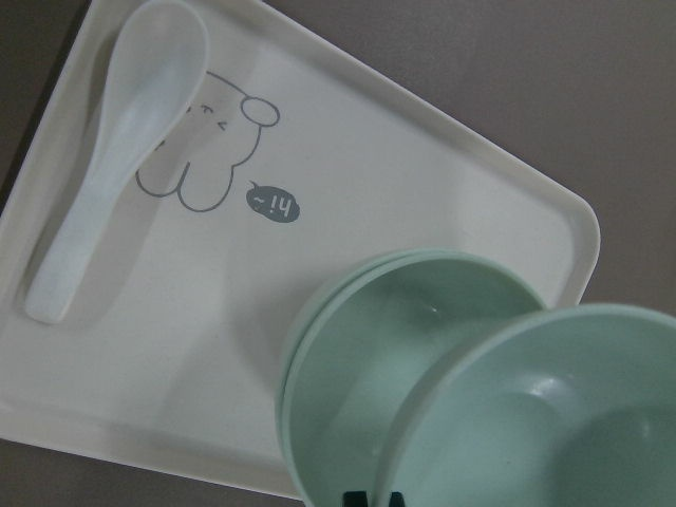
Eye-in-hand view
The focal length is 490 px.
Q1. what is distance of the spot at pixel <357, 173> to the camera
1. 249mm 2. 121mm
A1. 1

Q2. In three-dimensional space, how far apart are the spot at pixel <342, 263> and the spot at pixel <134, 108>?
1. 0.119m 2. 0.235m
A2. 1

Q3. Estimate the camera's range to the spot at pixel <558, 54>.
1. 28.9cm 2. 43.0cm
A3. 1

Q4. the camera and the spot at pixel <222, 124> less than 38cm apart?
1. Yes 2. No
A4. 1

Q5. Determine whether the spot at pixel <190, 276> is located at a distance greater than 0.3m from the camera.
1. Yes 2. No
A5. 2

